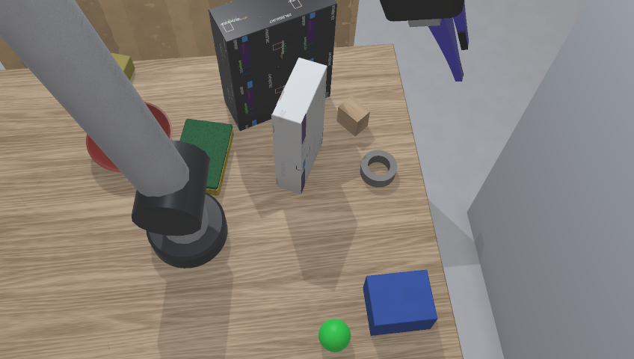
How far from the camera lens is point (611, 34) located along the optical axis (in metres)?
0.908

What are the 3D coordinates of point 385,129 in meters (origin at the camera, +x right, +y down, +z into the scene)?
(0.104, -0.076, 0.906)

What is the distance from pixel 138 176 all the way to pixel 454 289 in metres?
1.117

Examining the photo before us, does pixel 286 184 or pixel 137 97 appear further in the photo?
pixel 286 184

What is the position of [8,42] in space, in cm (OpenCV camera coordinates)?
(-23.0, -10.2, 44.6)

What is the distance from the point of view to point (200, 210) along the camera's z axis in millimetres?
682

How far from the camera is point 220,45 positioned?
0.771m

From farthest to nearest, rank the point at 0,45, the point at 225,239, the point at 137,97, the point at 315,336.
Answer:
1. the point at 0,45
2. the point at 225,239
3. the point at 315,336
4. the point at 137,97

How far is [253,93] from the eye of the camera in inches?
32.90

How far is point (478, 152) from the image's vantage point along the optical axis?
1755 millimetres

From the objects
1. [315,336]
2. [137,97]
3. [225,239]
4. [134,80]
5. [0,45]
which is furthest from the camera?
[0,45]

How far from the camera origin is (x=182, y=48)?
1415mm

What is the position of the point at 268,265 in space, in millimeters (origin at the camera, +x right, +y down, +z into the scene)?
(-65, 115, 796)

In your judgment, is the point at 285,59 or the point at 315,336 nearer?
the point at 315,336

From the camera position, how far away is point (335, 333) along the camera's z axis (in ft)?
2.348

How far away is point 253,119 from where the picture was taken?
887mm

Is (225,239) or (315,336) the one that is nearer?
(315,336)

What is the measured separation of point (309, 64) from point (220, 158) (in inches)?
7.90

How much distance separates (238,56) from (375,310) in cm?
35.8

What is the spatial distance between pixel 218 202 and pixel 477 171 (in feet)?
3.592

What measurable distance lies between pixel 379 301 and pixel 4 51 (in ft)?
3.597

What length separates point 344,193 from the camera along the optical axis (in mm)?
852

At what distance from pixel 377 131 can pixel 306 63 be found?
211 mm
